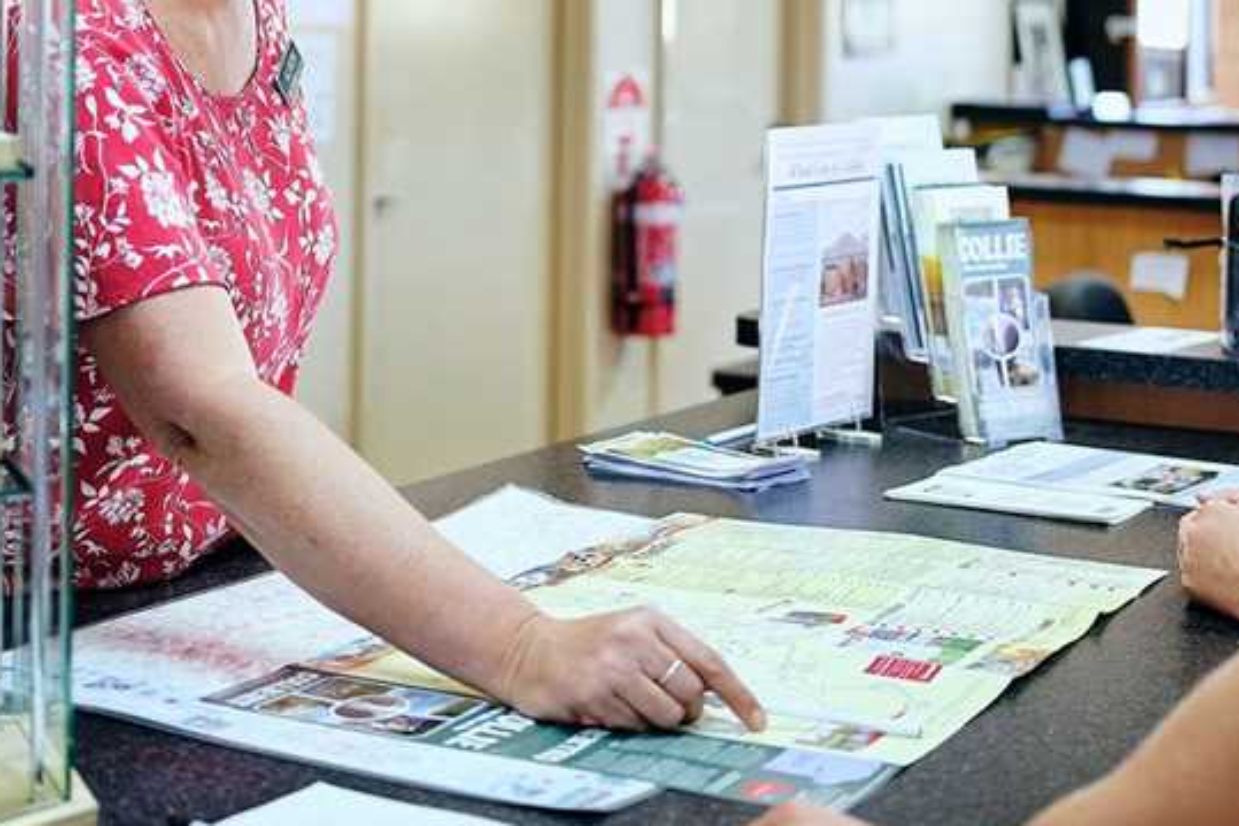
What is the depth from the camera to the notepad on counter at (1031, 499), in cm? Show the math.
Edges: (904, 485), (1138, 514)
Physical size parallel to the image plane ≈ 23.8 cm
Size in pixels = √((1138 − 904)² + (514 − 485)²) = 236 px
Focal length ≈ 2260 px
Distance = focal length × physical size ÷ size in pixels = 2260 × 23.8 ÷ 236 = 227.9 cm
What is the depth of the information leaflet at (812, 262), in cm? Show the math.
Edges: (824, 123), (814, 433)
Physical size parallel to the image plane ≈ 35.1 cm
Size in pixels = √((824 − 814)² + (433 − 123)²) = 310 px
Distance = focal length × physical size ÷ size in pixels = 2260 × 35.1 ÷ 310 = 255.9 cm
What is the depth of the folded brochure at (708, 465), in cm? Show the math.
Edges: (579, 447), (810, 475)
Physical size parallel to the image plane ≈ 24.5 cm
Size in pixels = √((810 − 579)² + (475 − 447)²) = 233 px
Distance = focal length × physical size ÷ size in pixels = 2260 × 24.5 ÷ 233 = 237.6 cm
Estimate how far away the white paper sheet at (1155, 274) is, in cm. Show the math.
Edges: (1128, 274), (1189, 274)
Physical size parallel to the image plane ≈ 14.0 cm
Size in pixels = 1189 − 1128 = 61 px
Distance = focal length × physical size ÷ size in pixels = 2260 × 14.0 ÷ 61 = 518.7 cm
